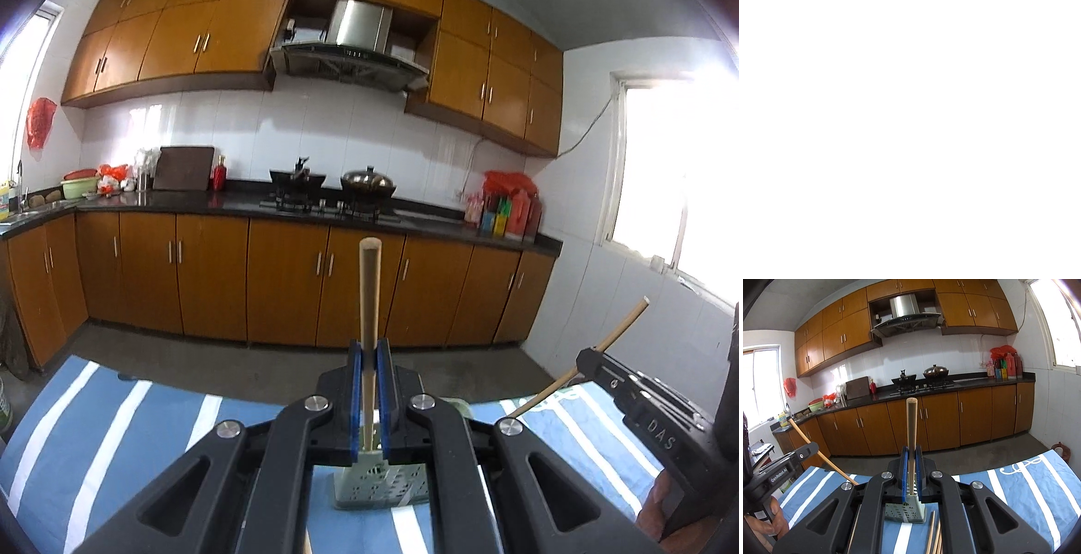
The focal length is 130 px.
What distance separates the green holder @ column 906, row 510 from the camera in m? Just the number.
0.23
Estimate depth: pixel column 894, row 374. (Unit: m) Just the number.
1.83
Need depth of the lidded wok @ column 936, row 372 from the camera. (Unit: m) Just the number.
1.41
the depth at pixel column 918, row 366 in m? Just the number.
1.76
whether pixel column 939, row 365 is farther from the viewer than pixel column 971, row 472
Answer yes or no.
Yes
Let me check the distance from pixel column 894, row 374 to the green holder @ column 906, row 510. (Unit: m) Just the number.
1.81
